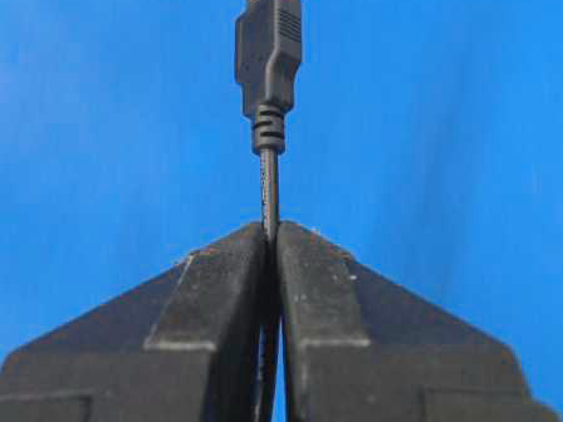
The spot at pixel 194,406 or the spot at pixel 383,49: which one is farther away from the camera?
spot at pixel 383,49
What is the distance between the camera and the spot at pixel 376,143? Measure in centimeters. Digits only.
24.4
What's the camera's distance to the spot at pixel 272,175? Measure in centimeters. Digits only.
16.2
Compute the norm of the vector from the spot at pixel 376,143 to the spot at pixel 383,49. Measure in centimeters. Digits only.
3.3
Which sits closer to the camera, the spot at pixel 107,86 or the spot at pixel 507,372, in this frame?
spot at pixel 507,372
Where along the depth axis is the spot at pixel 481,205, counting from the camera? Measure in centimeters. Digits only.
23.7
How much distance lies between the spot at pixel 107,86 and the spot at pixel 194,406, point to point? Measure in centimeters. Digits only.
19.7
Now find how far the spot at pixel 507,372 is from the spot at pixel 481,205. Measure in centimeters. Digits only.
16.5
